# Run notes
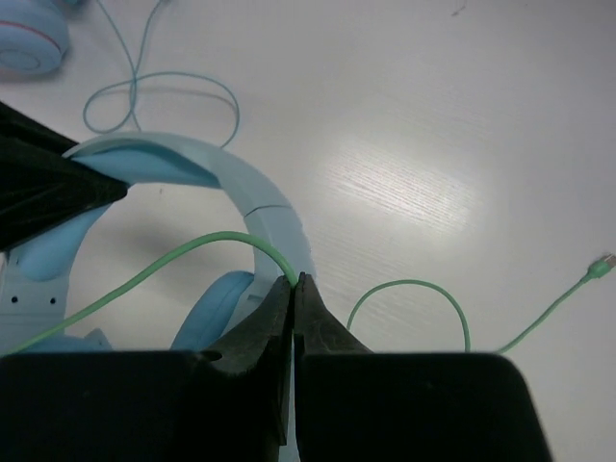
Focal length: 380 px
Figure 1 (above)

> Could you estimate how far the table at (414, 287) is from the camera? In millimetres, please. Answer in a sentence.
The camera sees the table at (414, 287) at a depth of 408 millimeters.
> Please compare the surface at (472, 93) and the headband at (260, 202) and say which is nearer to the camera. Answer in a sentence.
Depth-wise, of the surface at (472, 93) and the headband at (260, 202), the nearer is the headband at (260, 202).
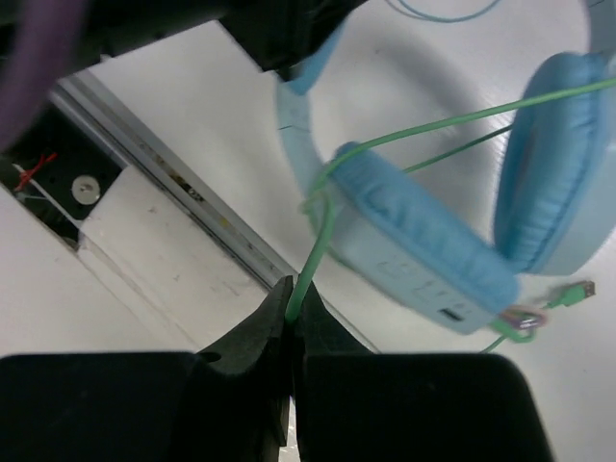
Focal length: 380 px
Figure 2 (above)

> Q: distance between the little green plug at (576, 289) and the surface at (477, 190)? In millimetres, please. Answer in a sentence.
Measured point to point, the little green plug at (576, 289) and the surface at (477, 190) are 117 millimeters apart.
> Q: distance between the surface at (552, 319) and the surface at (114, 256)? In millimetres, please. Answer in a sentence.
distance from the surface at (552, 319) to the surface at (114, 256) is roughly 411 millimeters
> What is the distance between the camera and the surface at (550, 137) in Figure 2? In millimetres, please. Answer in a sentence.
Judging by eye, the surface at (550, 137) in Figure 2 is 177 millimeters from the camera.
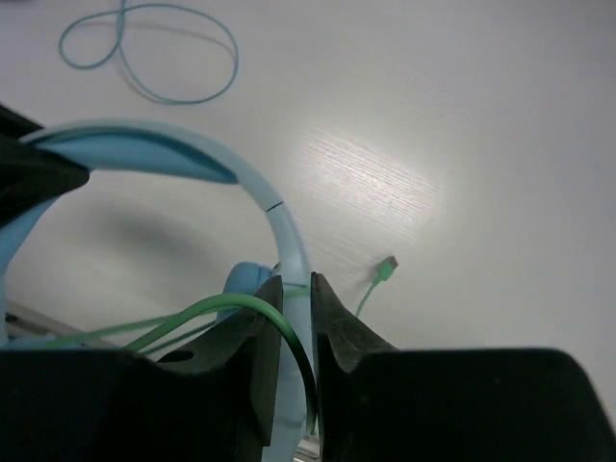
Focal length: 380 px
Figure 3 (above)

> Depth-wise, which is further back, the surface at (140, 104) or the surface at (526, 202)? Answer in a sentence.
Between the surface at (140, 104) and the surface at (526, 202), the object deeper in the scene is the surface at (526, 202).
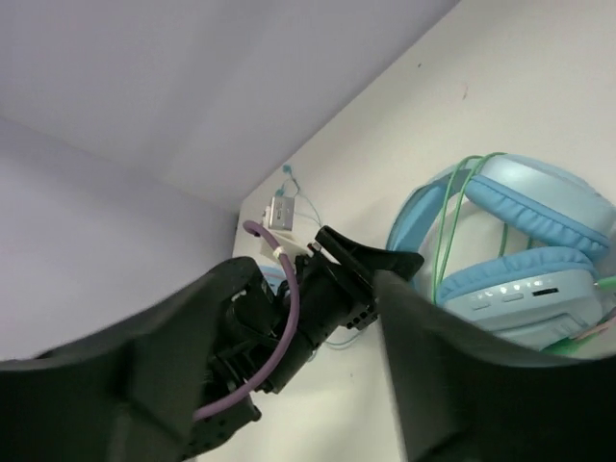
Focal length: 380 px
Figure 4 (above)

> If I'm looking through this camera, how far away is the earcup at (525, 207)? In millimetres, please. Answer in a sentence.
The earcup at (525, 207) lies at roughly 269 millimeters from the camera.
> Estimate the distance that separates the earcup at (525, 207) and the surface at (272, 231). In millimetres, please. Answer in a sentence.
distance from the earcup at (525, 207) to the surface at (272, 231) is roughly 217 millimeters
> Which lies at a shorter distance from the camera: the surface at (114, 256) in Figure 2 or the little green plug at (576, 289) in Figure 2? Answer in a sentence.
Checking the surface at (114, 256) in Figure 2 against the little green plug at (576, 289) in Figure 2, the one with less depth is the little green plug at (576, 289) in Figure 2.
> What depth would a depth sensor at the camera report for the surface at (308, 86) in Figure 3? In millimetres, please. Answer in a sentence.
Relative to the camera, the surface at (308, 86) in Figure 3 sits at a depth of 388 millimeters.
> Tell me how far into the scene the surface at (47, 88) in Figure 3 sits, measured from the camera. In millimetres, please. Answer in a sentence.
Seen from the camera, the surface at (47, 88) in Figure 3 lies at a depth of 350 millimeters.
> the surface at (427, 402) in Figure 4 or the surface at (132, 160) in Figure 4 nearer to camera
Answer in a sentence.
In the comparison between the surface at (427, 402) in Figure 4 and the surface at (132, 160) in Figure 4, the closer to the camera is the surface at (427, 402) in Figure 4.
